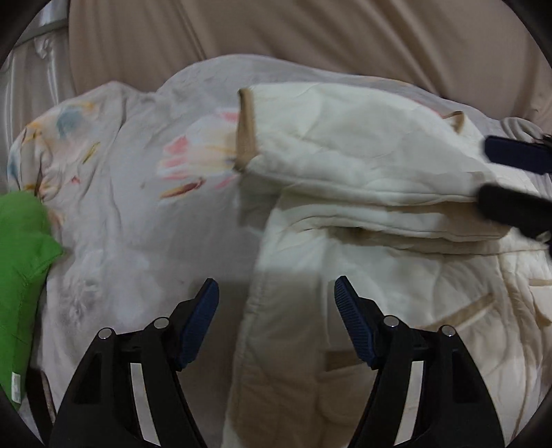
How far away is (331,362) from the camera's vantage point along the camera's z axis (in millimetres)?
103

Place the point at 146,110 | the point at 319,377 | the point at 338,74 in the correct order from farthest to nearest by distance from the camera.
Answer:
the point at 338,74 → the point at 146,110 → the point at 319,377

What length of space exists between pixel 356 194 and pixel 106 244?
0.24 metres

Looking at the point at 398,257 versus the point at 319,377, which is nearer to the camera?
the point at 319,377

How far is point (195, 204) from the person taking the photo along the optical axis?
0.686 feet

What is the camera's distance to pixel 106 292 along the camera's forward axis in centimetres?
14.4

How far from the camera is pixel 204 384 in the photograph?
103mm

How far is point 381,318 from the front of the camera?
0.239 feet

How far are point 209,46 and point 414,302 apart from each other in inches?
22.85

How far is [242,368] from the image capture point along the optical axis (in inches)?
4.21

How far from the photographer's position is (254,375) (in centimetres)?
10.4

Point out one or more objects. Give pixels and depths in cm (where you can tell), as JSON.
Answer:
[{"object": "beige pleated curtain", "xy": [311, 38]}, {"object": "jacket", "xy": [380, 193], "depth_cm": 11.6}, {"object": "bright green soft cushion", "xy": [21, 262]}]

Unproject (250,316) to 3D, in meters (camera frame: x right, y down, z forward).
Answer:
(-0.015, 0.057, 0.122)

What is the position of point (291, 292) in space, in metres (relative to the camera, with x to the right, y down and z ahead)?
(0.010, 0.042, 0.127)

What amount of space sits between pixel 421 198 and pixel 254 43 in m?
0.48

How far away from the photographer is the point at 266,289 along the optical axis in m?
0.13

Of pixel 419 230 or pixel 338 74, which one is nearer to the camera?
pixel 419 230

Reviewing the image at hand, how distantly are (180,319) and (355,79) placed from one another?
53.2 cm
